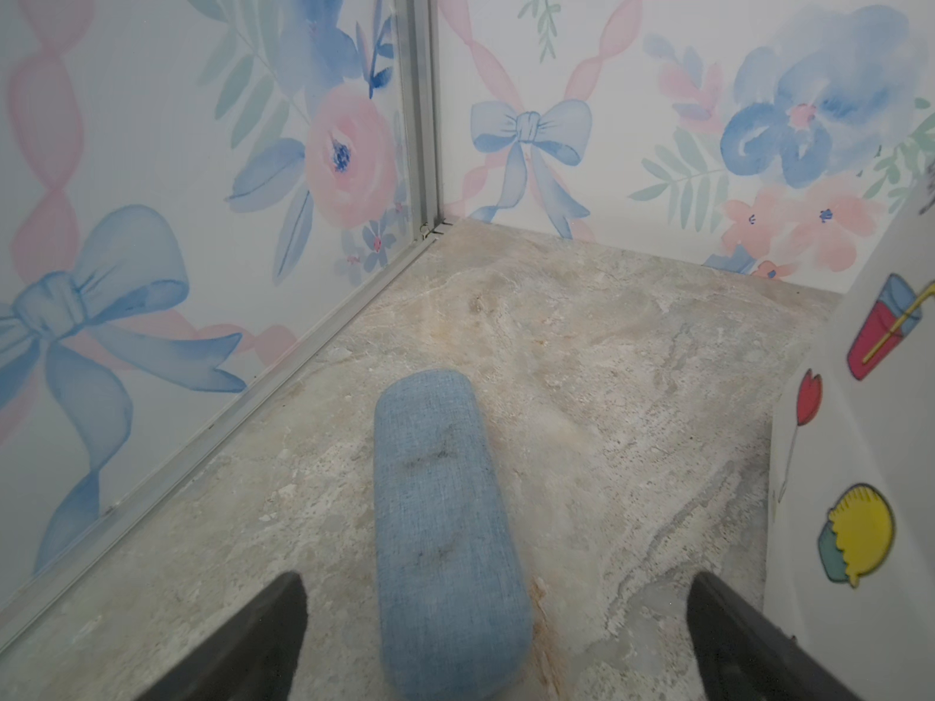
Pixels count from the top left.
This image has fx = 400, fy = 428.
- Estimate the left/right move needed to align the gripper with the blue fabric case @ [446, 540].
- That's 2.3 cm to the left.
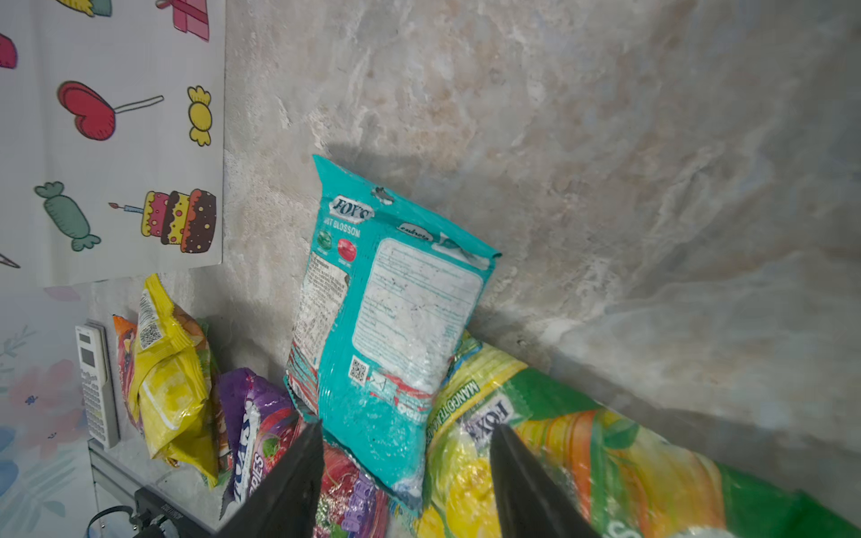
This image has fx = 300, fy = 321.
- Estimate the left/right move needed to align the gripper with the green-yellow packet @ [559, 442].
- That's 5.8 cm to the right.
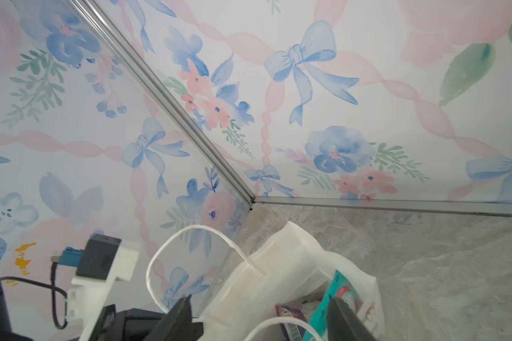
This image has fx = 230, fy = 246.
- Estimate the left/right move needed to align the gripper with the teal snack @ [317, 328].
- That's 6.9 cm to the right.
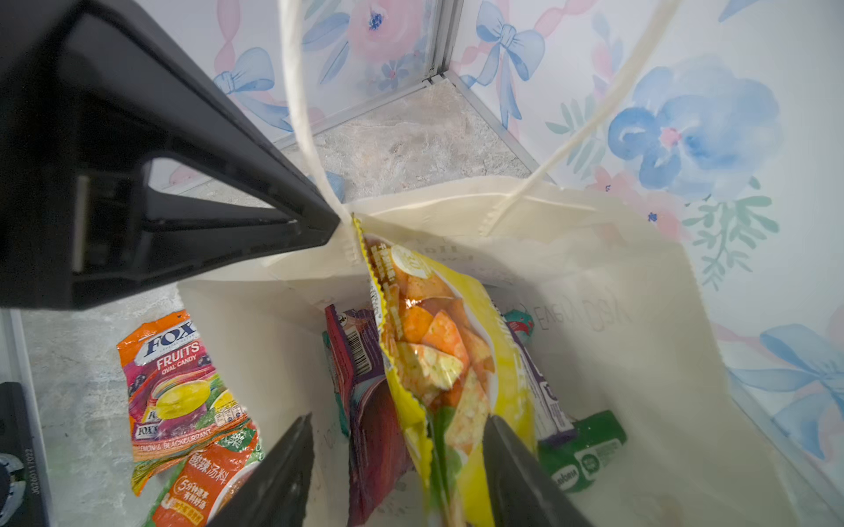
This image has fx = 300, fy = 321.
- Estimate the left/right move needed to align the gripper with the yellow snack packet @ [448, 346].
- That's 1.7 cm to the right.
